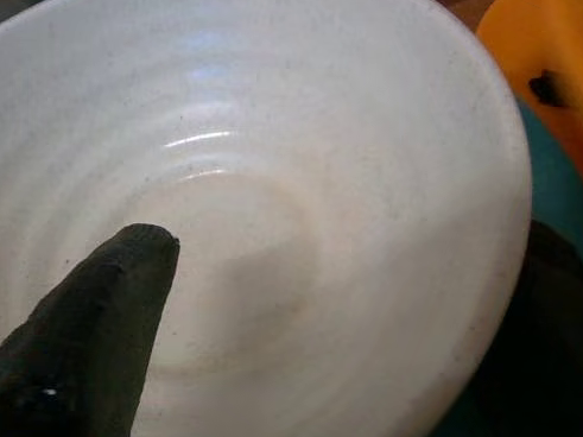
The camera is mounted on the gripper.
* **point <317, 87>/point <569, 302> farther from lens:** Point <317, 87>.
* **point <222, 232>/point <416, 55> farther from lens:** Point <222, 232>.
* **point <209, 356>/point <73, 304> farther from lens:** Point <209, 356>.
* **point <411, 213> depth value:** 0.111 m.
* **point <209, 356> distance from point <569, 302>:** 0.083 m.
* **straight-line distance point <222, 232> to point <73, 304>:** 0.077 m.
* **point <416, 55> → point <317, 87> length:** 0.040 m.
